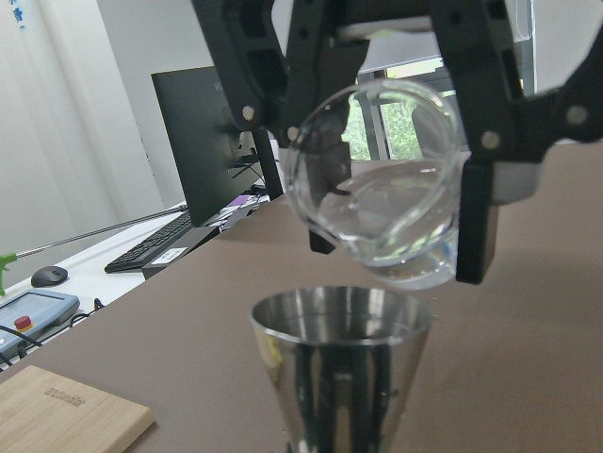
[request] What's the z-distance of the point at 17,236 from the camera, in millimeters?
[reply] 2414 mm or so.
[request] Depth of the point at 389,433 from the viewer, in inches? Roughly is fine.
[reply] Its depth is about 6 in.
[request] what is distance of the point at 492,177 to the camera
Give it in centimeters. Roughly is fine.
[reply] It's roughly 12 cm from the lens.
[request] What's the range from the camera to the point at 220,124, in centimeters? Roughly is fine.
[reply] Maybe 106 cm.
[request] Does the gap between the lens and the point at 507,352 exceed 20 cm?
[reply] yes
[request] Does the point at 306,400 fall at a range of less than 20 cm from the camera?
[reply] yes
